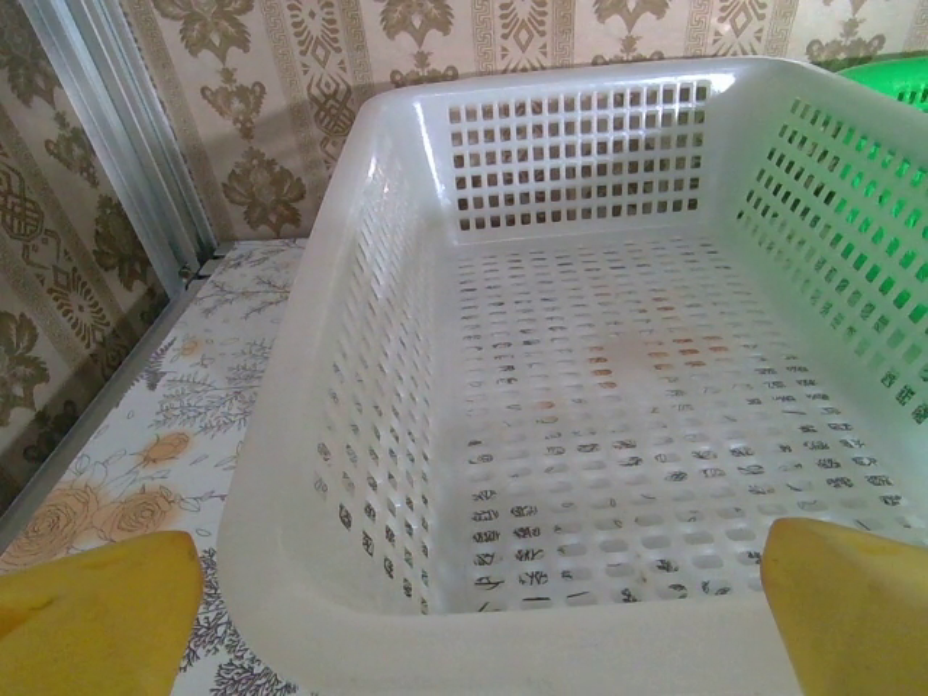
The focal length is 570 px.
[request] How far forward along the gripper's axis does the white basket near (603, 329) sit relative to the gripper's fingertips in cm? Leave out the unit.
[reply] 21.5
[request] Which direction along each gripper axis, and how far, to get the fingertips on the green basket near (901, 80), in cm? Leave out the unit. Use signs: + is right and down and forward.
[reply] [+25.5, -7.0, +30.2]
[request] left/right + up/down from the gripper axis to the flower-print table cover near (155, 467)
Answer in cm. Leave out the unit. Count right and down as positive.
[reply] [-15.2, +9.6]
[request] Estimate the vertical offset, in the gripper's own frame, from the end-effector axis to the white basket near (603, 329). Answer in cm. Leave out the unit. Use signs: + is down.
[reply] +5.4
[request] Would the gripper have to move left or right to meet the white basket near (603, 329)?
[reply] right
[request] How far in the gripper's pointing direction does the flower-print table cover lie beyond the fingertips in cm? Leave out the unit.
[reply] 14.7
